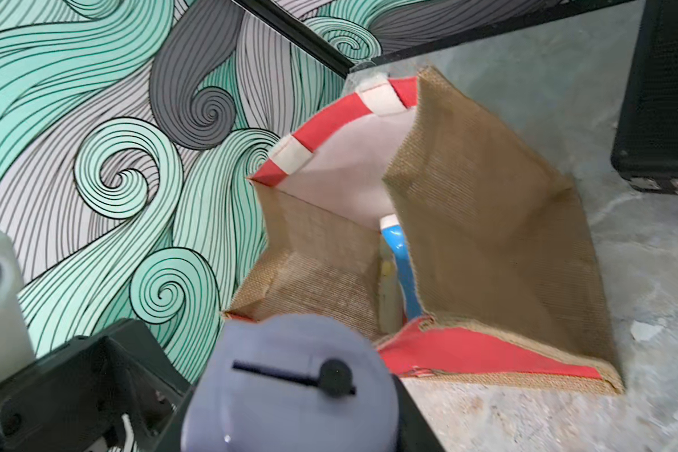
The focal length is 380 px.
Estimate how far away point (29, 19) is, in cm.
56.7
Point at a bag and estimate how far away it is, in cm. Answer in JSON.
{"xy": [407, 151], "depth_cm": 27.7}
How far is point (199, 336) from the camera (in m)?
0.744
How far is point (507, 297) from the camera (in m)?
0.269
